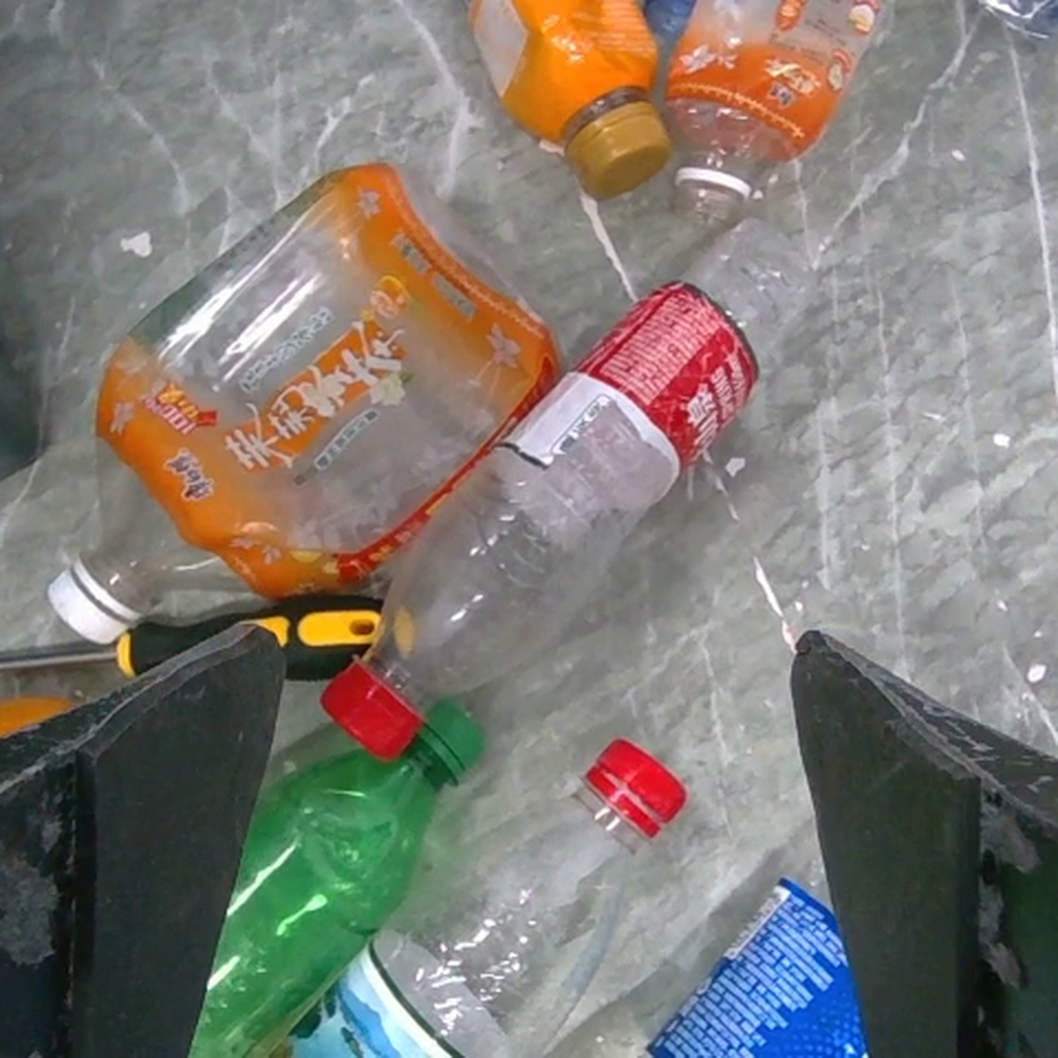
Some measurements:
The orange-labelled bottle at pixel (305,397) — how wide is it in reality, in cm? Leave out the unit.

12.3

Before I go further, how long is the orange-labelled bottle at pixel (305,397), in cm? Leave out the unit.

19.2

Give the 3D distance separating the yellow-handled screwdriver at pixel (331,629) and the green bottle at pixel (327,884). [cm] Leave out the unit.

8.3

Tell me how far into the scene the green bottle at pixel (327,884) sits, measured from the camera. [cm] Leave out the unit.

29.9

